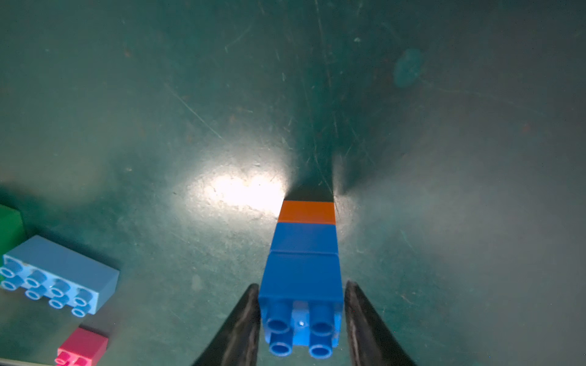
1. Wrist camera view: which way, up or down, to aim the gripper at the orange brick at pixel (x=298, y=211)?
up
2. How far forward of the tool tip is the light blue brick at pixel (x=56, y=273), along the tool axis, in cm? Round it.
about 4 centimetres
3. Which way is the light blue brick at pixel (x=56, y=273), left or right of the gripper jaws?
left
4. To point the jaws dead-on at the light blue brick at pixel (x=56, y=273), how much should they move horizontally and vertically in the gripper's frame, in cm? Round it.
18 centimetres left, 4 centimetres down
